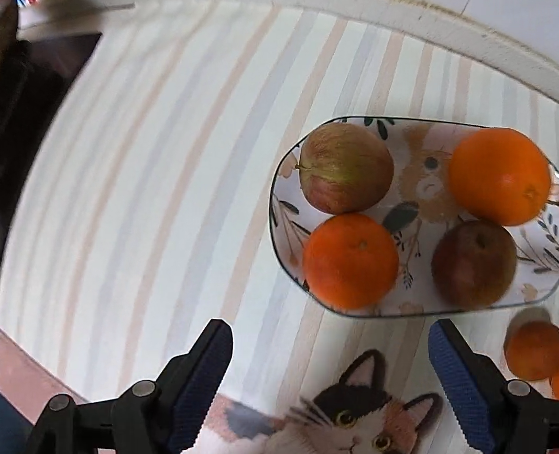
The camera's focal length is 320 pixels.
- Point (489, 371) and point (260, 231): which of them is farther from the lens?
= point (260, 231)
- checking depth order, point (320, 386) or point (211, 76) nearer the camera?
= point (320, 386)
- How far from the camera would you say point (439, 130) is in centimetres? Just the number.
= 24.1
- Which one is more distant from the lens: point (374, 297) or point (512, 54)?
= point (512, 54)
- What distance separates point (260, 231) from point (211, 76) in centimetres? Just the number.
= 17.4
